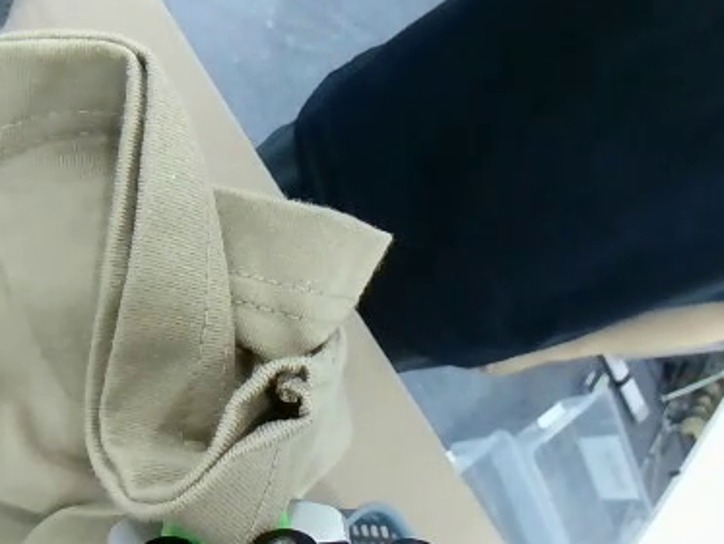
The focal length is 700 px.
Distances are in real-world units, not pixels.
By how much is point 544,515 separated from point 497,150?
130.5 centimetres

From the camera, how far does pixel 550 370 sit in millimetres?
1905

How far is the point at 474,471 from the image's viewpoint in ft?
5.10

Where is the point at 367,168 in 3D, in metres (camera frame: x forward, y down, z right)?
(0.634, -0.094, 0.005)

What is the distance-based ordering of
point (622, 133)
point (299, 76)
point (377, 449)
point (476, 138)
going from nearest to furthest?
point (622, 133) < point (476, 138) < point (377, 449) < point (299, 76)

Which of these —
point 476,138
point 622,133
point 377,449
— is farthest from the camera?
point 377,449

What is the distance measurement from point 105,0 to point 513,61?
1.107ft

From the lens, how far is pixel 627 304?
49.7 centimetres

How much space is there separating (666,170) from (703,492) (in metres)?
0.59

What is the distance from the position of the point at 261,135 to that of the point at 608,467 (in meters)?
1.29

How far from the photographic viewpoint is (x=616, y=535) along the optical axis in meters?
1.87

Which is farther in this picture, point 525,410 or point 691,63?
point 525,410

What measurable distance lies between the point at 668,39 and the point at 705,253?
0.14 metres

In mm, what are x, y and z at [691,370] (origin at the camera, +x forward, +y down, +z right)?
(2237, 332, 1135)

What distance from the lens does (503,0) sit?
1.607ft

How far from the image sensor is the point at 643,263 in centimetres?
46.4

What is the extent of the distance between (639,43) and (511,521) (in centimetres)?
140.3

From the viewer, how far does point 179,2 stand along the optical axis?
1.57 metres

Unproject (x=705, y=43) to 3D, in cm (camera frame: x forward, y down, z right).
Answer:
(38.0, -14.0, 20.8)

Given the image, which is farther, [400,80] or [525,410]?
[525,410]

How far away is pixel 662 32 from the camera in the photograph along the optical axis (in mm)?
397

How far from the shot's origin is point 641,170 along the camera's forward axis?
0.43 m
